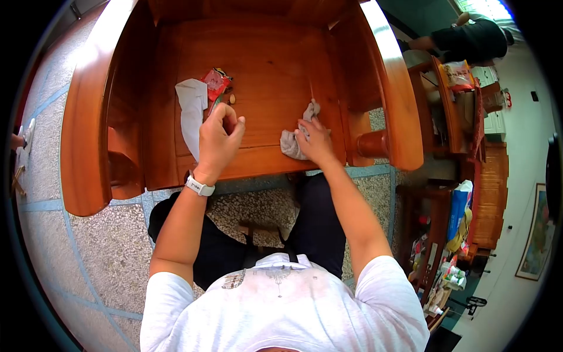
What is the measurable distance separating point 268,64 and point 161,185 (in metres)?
0.444

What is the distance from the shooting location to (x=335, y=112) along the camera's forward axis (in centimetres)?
52.3

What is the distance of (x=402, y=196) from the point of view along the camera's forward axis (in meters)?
1.240

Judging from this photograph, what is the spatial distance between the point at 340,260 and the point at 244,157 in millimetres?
397

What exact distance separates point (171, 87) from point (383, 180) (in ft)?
4.283

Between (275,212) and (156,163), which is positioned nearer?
(156,163)

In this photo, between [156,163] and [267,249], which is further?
[267,249]

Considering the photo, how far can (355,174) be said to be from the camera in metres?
1.047

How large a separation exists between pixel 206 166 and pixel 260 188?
23.20 inches

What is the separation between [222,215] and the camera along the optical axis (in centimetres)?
80.0

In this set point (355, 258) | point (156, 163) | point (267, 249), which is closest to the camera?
point (355, 258)

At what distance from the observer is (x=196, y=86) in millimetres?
373

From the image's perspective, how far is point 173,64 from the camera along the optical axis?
1.169 ft

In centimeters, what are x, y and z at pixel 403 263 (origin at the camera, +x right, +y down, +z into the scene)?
(110.7, 79.1, 128.7)

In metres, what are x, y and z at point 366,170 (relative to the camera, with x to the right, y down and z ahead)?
(0.520, -0.051, 1.079)

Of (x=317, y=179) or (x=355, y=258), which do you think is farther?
(x=317, y=179)

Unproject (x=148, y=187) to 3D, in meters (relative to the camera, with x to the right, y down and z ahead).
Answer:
(-0.348, 0.022, 0.364)

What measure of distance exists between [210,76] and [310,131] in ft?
0.985

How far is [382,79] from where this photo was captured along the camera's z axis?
1.130 ft

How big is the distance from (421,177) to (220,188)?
5.538 feet

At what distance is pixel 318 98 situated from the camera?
0.505 m

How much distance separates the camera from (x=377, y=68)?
0.347 m

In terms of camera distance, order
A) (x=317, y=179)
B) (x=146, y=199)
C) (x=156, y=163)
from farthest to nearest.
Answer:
(x=146, y=199) → (x=317, y=179) → (x=156, y=163)
